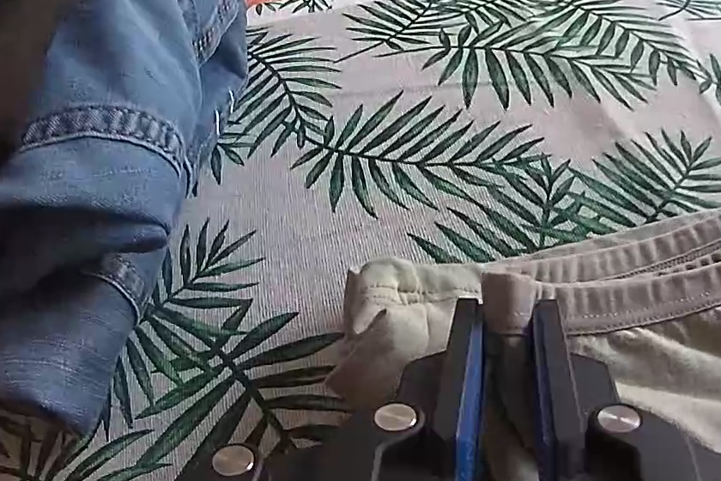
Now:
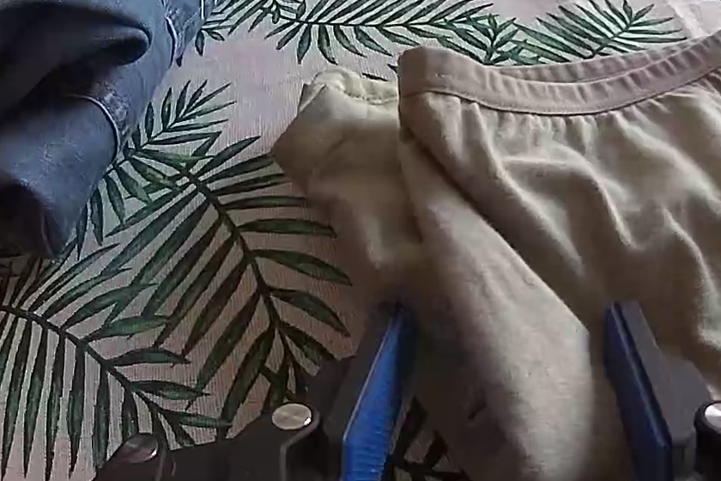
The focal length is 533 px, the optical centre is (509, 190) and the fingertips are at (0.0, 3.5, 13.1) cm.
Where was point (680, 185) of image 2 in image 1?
out of view
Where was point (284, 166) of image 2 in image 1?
[345, 398]
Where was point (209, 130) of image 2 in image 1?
[239, 296]
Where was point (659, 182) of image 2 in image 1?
out of view
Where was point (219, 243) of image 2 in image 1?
[268, 448]
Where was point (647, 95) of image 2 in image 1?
out of view
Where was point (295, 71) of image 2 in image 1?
[330, 223]
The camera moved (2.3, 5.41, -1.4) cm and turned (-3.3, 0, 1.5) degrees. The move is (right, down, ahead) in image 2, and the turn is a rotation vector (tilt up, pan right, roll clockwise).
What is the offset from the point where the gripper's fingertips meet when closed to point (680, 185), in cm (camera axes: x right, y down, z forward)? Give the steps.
Match in image 1: out of view, so can't triangulate
Estimated depth ≈ 13.7 cm
Right of the camera ≈ 4.6 cm
Down from the camera ≈ -0.2 cm
From the fingertips = (right, down, depth) - fingertips = (4.6, -0.2, 13.7) - (0.0, 3.5, 13.1) = (4.6, -3.7, 0.6) cm
Is that point where the fingertips would close? no
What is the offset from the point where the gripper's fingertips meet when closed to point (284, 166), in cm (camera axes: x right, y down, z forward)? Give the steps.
Match in image 1: (345, 398)
Lens distortion: too large to triangulate
Estimated depth ≈ 14.2 cm
Right of the camera ≈ -6.4 cm
Down from the camera ≈ -0.7 cm
From the fingertips = (right, down, depth) - fingertips = (-6.4, -0.7, 14.2) - (0.0, 3.5, 13.1) = (-6.4, -4.2, 1.1) cm
Is that point where the fingertips would close? no
